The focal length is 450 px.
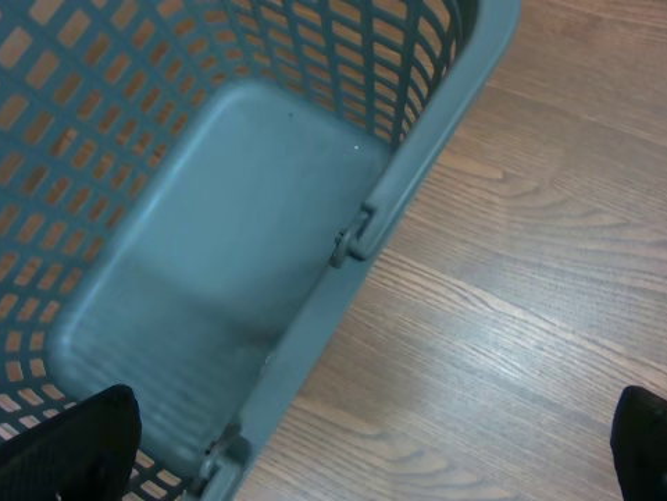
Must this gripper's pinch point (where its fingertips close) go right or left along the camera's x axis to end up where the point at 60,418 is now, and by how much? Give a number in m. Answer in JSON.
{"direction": "left", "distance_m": 0.053}

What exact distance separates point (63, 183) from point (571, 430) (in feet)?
1.628

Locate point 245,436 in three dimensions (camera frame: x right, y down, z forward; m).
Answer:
(-0.033, 0.071, 0.174)

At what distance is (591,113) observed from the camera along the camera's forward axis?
0.454m

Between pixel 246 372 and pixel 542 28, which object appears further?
pixel 542 28

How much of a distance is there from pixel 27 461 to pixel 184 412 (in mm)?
403

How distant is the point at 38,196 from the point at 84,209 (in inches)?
1.89

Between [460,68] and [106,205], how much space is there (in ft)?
1.217

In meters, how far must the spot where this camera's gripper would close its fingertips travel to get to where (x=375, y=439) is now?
0.362

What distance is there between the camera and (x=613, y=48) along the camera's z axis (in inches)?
18.24

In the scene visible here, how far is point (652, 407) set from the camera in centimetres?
7.2

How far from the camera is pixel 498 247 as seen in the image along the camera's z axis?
0.442m

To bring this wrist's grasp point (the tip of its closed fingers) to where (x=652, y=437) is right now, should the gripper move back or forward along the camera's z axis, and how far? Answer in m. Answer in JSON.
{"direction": "back", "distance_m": 0.024}

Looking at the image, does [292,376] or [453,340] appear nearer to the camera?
[292,376]

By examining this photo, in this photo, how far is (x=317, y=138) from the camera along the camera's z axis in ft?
1.550

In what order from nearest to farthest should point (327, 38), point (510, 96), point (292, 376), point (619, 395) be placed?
point (292, 376)
point (327, 38)
point (619, 395)
point (510, 96)

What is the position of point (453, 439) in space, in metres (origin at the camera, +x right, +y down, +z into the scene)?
(0.113, 0.177, 0.414)

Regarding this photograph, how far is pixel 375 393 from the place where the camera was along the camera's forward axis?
433 millimetres

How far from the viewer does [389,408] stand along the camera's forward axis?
1.407 feet

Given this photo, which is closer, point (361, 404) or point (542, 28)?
point (361, 404)

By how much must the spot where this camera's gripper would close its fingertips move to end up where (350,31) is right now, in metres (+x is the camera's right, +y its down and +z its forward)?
(0.007, -0.201, 0.249)

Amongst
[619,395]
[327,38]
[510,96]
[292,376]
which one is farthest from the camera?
[510,96]

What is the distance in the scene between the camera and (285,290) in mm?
449

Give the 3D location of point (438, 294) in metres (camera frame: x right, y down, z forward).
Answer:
(0.104, 0.043, 0.442)

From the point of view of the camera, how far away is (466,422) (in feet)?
1.362

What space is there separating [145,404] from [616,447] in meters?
0.447
